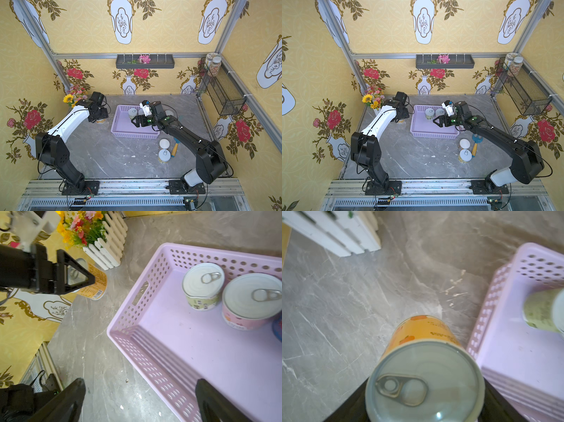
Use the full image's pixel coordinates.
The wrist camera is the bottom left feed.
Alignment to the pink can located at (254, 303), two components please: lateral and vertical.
right by 181 millimetres, up by 23 millimetres
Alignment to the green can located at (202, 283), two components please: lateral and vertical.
right by 128 millimetres, up by 37 millimetres
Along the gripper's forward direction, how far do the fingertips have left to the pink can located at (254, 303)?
114 millimetres
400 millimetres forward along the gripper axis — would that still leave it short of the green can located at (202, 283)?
nope
